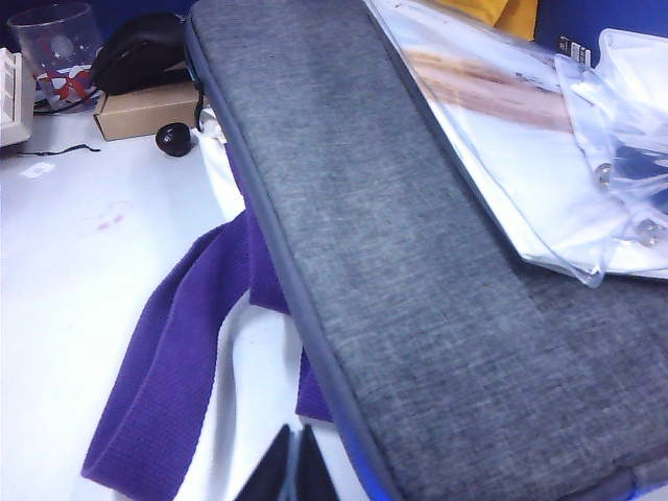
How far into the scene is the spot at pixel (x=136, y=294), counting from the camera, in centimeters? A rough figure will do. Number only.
29
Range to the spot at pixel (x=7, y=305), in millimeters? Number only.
295
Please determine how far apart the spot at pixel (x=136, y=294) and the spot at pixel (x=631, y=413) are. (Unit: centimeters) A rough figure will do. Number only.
26
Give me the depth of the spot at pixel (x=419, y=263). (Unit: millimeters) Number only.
180
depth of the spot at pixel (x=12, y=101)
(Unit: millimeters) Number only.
434
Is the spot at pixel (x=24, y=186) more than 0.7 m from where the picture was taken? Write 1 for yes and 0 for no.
0
